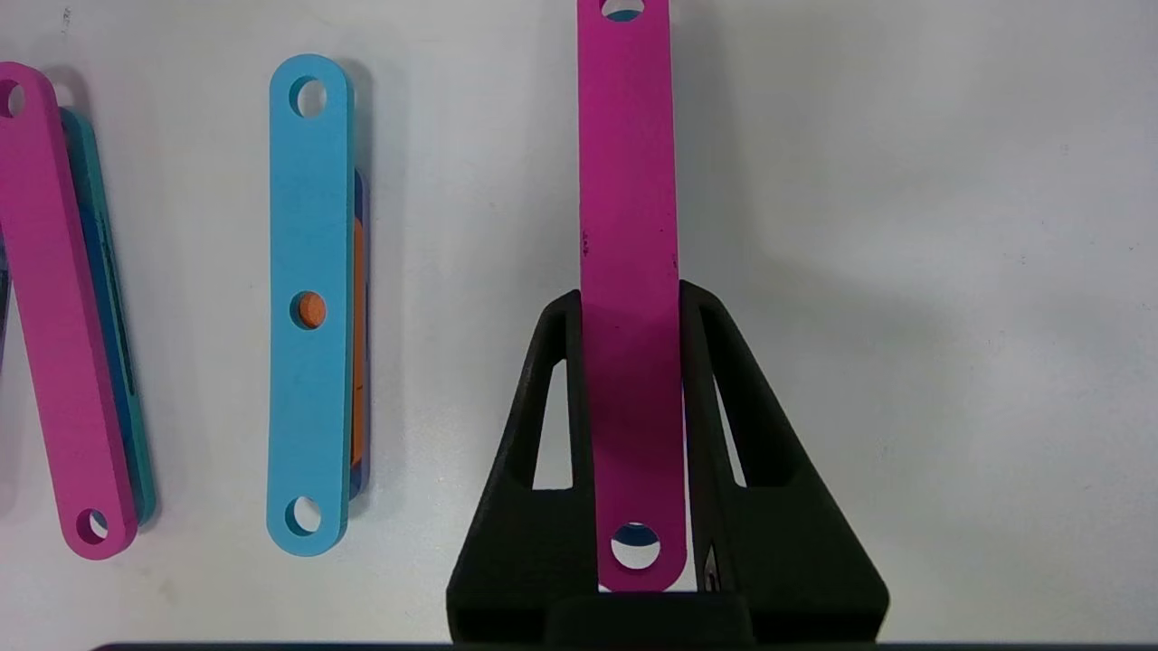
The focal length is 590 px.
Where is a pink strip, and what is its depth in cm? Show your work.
Location: (630, 271)
Edge pixels: (581, 297), (680, 293)
Size in the image = sqrt((680 - 581)^2 + (297 - 293)^2) = 99 px
Real size ≈ 2.0 cm
Depth = focal length * real size / size in the image = 590 * 2.0 / 99 = 11.9 cm
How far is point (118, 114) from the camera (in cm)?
15.8
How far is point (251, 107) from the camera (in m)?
0.152
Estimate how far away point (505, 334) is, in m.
0.145
